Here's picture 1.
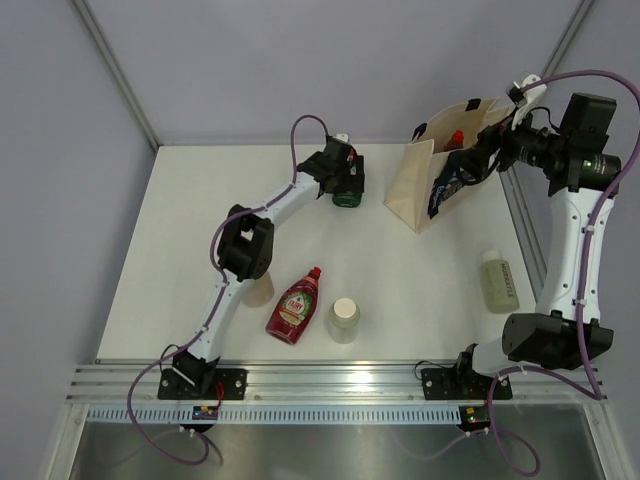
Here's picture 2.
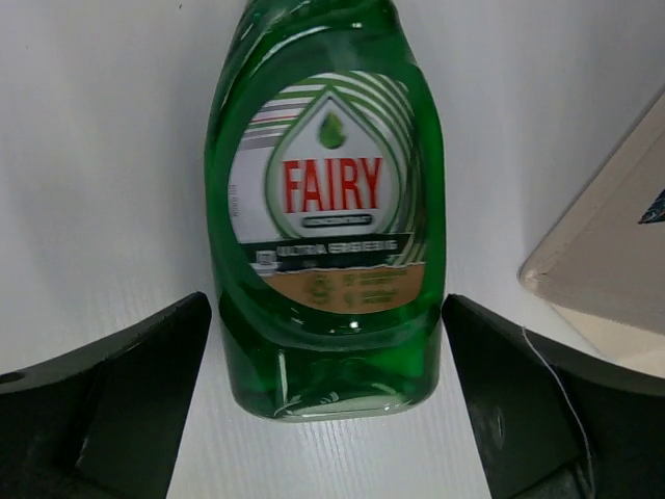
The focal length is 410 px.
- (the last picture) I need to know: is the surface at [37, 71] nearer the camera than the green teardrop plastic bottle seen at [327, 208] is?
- No
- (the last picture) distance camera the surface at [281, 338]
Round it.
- 13 cm
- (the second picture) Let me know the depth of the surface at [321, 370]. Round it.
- 13 cm
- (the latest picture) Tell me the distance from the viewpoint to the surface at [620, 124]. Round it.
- 22 cm
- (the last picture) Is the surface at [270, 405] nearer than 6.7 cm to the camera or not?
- No
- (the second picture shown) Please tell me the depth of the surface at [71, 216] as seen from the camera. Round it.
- 17 cm
